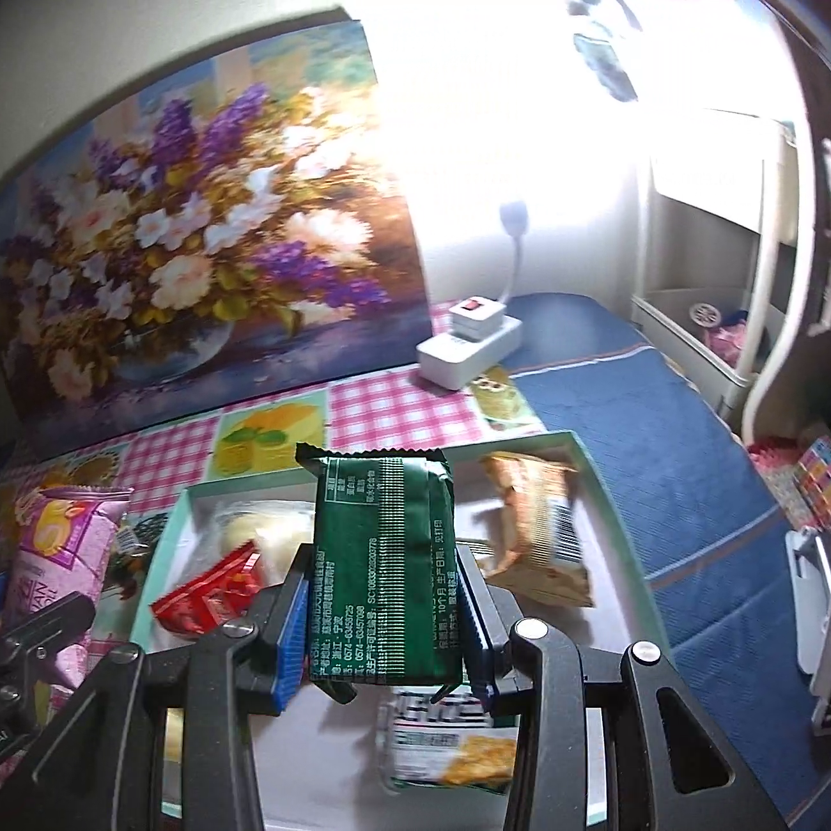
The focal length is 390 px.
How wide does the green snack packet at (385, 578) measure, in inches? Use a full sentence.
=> Width-wise, the green snack packet at (385, 578) comes in at 1.5 in.
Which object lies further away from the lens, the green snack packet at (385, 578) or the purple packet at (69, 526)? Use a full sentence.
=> Seen from the camera, of the green snack packet at (385, 578) and the purple packet at (69, 526) the further one is the purple packet.
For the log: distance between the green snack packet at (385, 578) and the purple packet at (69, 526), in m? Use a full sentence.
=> The distance of the green snack packet at (385, 578) from the purple packet at (69, 526) is about 0.148 m.
